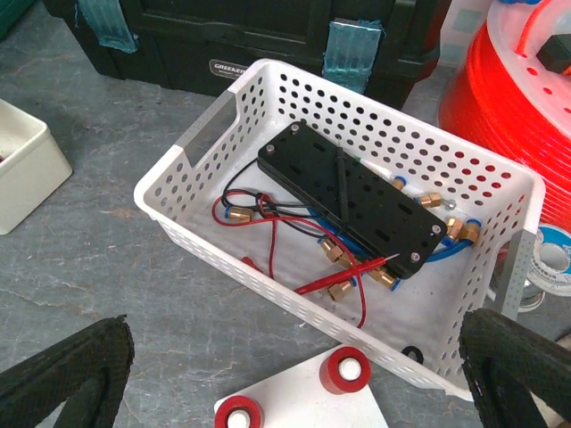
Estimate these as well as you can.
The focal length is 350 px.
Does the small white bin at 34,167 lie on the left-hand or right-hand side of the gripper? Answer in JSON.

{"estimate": "left"}

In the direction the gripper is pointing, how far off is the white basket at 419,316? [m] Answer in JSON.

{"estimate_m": 0.173}

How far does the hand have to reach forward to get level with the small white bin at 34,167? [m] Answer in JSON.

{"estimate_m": 0.235}

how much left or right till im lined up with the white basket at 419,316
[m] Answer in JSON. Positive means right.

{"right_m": 0.122}

